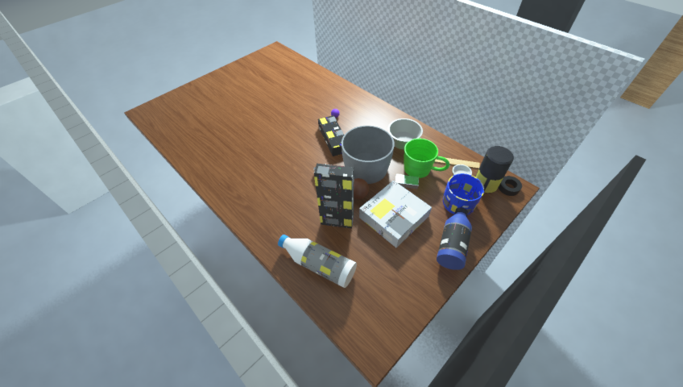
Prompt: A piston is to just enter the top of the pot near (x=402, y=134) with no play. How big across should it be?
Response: 3.8 inches.

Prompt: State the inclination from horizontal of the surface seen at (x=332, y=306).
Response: 0 deg.

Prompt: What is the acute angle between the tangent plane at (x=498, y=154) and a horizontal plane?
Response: 0 deg.

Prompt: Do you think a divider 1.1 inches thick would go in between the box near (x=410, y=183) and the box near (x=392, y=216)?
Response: No.

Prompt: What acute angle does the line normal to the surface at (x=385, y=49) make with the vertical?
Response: 90 deg.

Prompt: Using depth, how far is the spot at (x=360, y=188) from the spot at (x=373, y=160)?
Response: 6.3 inches.

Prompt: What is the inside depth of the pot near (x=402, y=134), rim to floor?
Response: 1.6 inches.

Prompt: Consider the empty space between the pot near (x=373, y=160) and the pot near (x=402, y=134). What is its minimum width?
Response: 1.8 inches.

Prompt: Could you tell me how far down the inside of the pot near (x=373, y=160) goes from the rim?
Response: 3.8 inches.

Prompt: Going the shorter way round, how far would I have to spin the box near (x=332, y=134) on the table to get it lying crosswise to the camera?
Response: 70 deg.

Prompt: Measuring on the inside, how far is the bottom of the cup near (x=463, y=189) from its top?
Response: 2.6 inches.

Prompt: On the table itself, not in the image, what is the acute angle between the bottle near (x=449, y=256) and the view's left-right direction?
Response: 68 deg.

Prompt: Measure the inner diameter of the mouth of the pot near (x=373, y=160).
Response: 5.3 inches.

